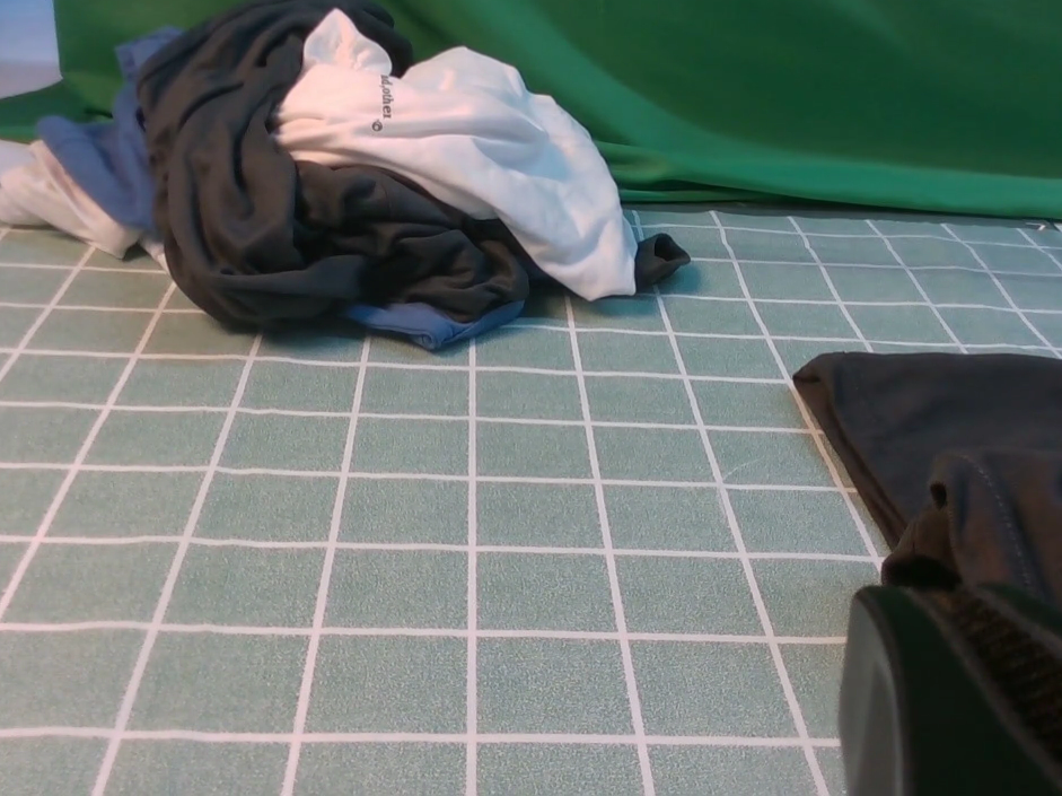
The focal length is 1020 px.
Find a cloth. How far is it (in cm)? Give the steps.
Pixel: (448, 125)
Edge pixels: (302, 64), (625, 219)
Size in pixels = √((625 − 302)² + (219 − 64)²) = 358 px
Actual size ≈ 17.4 cm
Distance = focal length × actual size ÷ size in pixels = 1020 × 17.4 ÷ 358 = 49.6 cm
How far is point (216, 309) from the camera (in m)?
0.45
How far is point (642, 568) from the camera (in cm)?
35.1
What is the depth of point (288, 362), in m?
0.45
